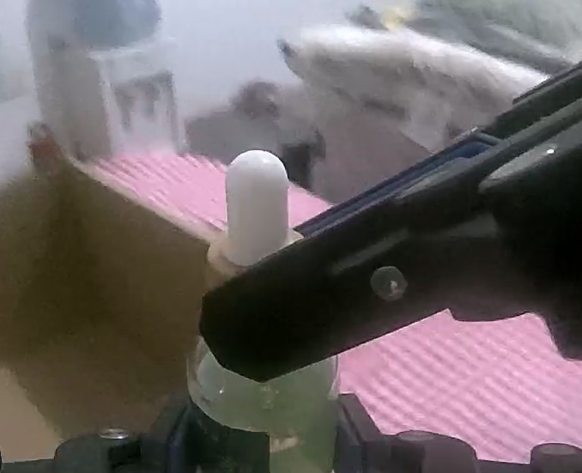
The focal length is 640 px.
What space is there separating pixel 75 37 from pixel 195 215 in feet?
4.762

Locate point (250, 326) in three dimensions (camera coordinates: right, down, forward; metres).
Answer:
(-0.006, 0.014, 0.099)

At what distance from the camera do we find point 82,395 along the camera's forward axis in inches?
13.45

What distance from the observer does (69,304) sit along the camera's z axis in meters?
0.389

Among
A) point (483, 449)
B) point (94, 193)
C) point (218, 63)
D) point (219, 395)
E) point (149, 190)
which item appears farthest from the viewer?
point (218, 63)

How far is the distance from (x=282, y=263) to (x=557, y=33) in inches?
33.12

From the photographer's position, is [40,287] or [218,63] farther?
[218,63]

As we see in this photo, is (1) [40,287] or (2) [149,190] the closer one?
(1) [40,287]

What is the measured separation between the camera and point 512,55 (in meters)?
0.727

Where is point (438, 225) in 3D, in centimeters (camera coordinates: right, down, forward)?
(1.8, -0.1, 7.5)

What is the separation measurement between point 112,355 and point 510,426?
0.231 metres

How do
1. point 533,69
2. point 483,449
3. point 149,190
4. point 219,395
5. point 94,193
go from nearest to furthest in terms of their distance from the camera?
point 219,395, point 483,449, point 94,193, point 149,190, point 533,69

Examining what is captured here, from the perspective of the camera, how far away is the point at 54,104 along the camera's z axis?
5.954ft

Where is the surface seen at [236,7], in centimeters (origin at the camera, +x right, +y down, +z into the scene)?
(-18.4, -79.2, 211.8)

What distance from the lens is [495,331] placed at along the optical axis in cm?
37.6

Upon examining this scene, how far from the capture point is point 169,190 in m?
0.558

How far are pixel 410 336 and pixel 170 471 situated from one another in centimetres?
28.8

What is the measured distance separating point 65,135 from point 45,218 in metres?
1.594

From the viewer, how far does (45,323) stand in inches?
15.01

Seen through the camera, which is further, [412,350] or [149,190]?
[149,190]

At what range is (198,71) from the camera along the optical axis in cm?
210.8

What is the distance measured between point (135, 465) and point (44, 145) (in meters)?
1.754

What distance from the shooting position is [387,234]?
0.277 feet
